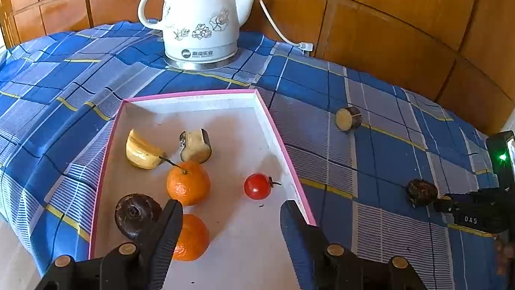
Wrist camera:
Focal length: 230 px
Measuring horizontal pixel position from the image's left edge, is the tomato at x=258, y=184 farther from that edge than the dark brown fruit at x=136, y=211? yes
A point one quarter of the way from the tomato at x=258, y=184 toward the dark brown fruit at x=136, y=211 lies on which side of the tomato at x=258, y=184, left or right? left
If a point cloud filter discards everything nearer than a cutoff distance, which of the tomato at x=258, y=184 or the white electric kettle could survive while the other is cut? the white electric kettle
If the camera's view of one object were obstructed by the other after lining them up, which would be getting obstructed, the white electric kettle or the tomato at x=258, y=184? the white electric kettle
